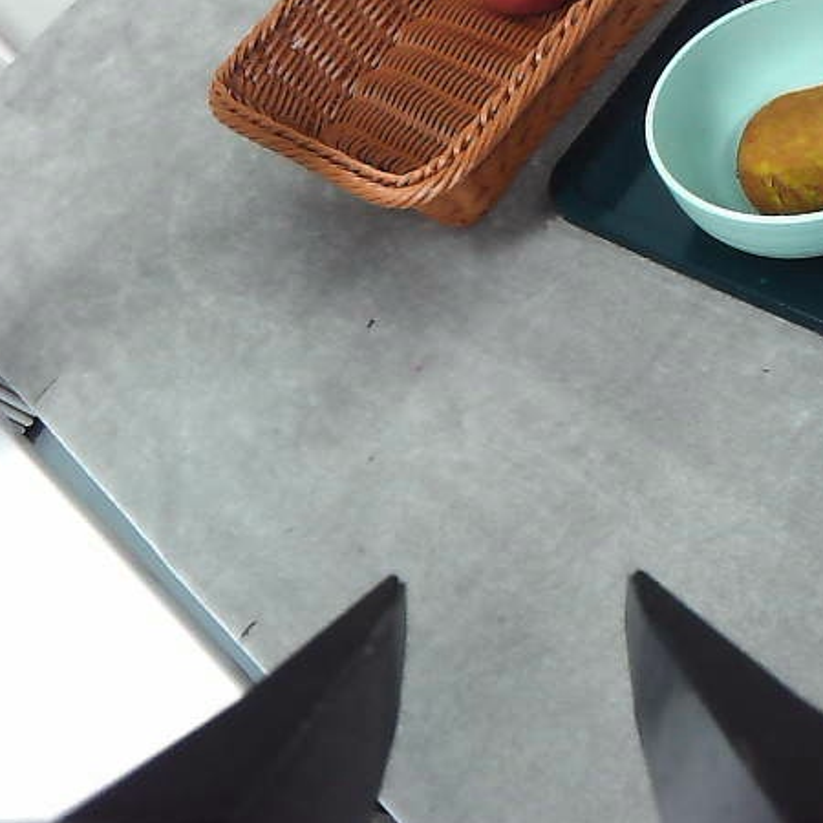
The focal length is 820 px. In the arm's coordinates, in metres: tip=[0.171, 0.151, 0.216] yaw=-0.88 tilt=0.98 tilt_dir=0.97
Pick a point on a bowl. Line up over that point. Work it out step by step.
Bowl: at (812, 35)
Where the gripper would land: (722, 777)
Error right in the picture: about 0.081 m
Error up in the picture: about 0.282 m
Picture right, in the arm's axes = (cos(yaw), sin(yaw)) = (cos(-0.88), sin(-0.88)) = (0.637, -0.771)
Picture up, in the arm's axes = (-sin(yaw), cos(yaw)) = (0.771, 0.637)
Move = error right * picture right + error up * picture up = 0.081 * (0.637, -0.771) + 0.282 * (0.771, 0.637) = (0.269, 0.117) m
Target = tip + move = (0.171, 0.151) + (0.269, 0.117) = (0.440, 0.268) m
Length of the move = sqrt(0.269^2 + 0.117^2) = 0.293 m
Lined up before moving (within 0.02 m)? 0.293 >= 0.02, so no
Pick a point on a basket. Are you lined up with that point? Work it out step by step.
Basket: at (377, 75)
Where the gripper would land: (722, 777)
Error right in the picture: about -0.149 m
Error up in the picture: about 0.385 m
Picture right, in the arm's axes = (cos(yaw), sin(yaw)) = (cos(-0.88), sin(-0.88)) = (0.637, -0.771)
Picture up, in the arm's axes = (-sin(yaw), cos(yaw)) = (0.771, 0.637)
Move = error right * picture right + error up * picture up = -0.149 * (0.637, -0.771) + 0.385 * (0.771, 0.637) = (0.202, 0.360) m
Target = tip + move = (0.171, 0.151) + (0.202, 0.360) = (0.373, 0.511) m
Length of the move = sqrt(0.202^2 + 0.360^2) = 0.413 m
Lined up (within 0.02 m)? 0.413 >= 0.02, so no
